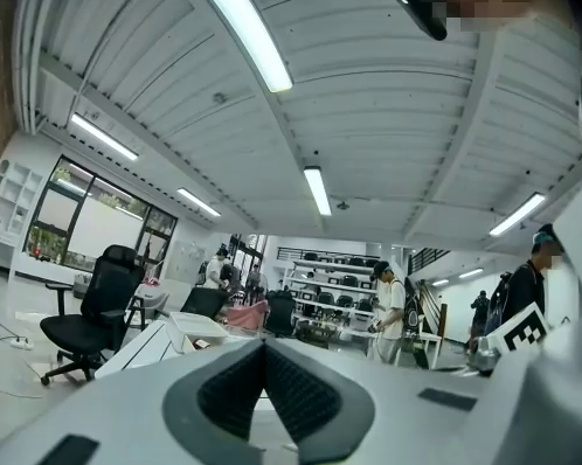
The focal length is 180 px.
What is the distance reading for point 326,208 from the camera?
284.1 centimetres

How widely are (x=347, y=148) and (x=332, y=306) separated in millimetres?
2746

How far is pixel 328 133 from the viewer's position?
1938 mm

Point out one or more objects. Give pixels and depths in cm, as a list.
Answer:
- table [154, 345]: 41.4 cm

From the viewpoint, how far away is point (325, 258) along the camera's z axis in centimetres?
382.8

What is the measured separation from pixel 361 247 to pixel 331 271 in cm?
127.9

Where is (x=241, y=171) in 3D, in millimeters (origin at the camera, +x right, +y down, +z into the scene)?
(-807, -1048, 2835)

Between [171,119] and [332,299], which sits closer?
[171,119]

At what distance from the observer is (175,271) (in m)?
3.788

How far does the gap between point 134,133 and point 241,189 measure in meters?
2.089

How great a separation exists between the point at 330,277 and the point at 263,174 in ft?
7.967

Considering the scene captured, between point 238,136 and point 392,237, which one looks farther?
point 392,237

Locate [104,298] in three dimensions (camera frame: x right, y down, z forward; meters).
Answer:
(-1.455, 0.488, 0.862)

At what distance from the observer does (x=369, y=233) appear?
400.2cm

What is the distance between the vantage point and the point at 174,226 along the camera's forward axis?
12.983ft

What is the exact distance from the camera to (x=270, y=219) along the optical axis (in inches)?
178.24

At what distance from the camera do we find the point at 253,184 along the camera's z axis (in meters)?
3.158
